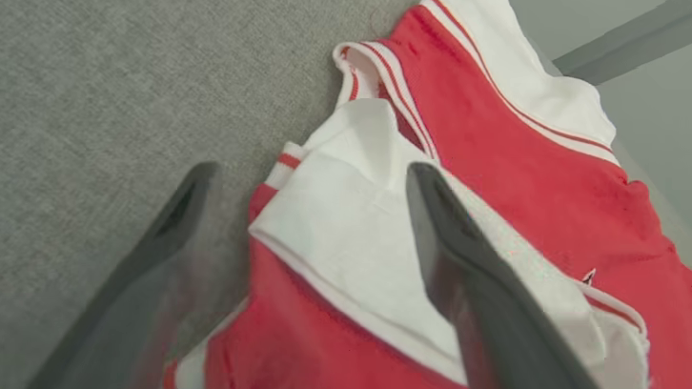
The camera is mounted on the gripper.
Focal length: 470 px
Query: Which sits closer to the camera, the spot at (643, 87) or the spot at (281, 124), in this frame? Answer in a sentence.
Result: Measured from the camera, the closer of the spot at (643, 87) and the spot at (281, 124) is the spot at (281, 124).
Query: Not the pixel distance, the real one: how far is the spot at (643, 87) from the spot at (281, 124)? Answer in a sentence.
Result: The straight-line distance between the spot at (643, 87) and the spot at (281, 124) is 71.7cm.
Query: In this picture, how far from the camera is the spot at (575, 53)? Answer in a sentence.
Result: The spot at (575, 53) sits 68.5cm from the camera.
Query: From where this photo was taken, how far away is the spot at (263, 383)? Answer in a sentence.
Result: The photo places the spot at (263, 383) at a depth of 12.0cm.
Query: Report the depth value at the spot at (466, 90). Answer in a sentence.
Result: The distance from the camera to the spot at (466, 90) is 22.8cm.
